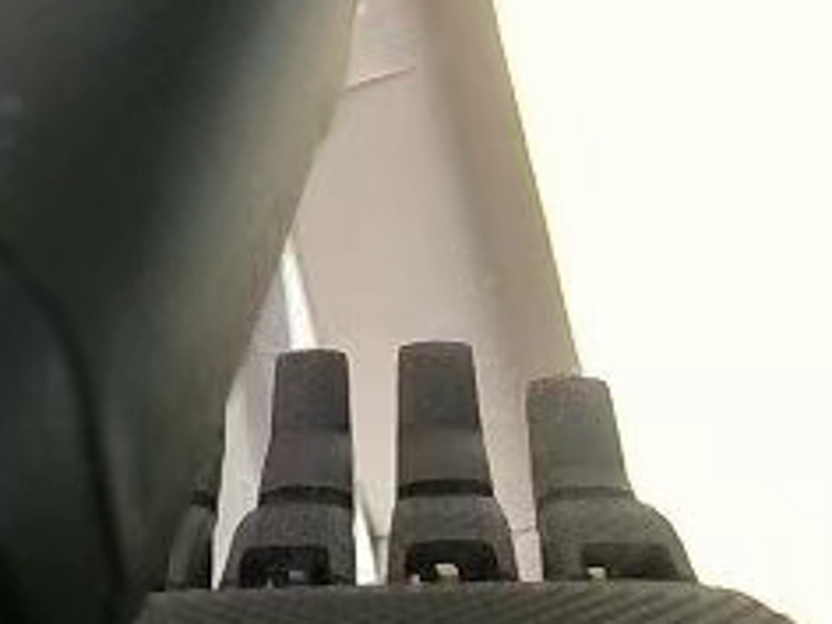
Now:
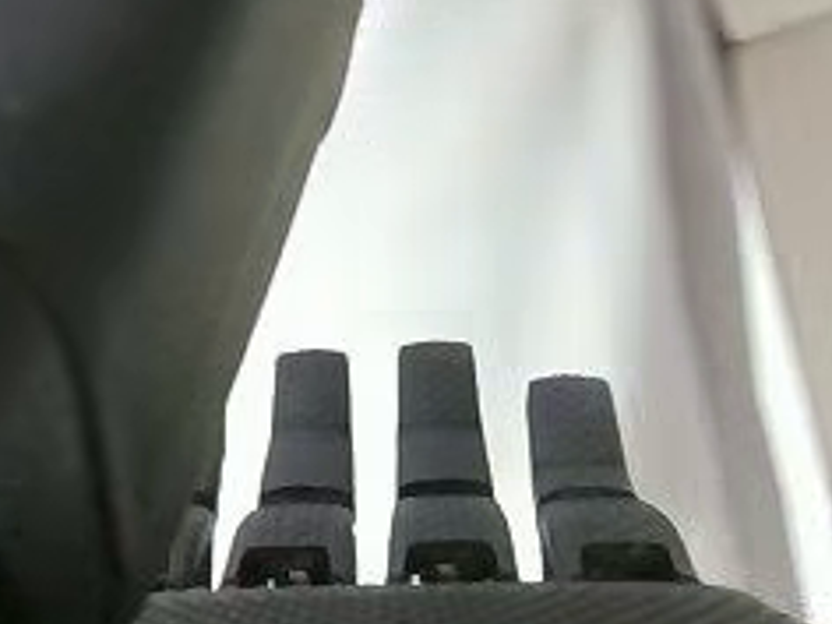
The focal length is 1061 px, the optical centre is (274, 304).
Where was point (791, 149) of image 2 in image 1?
[318, 206]
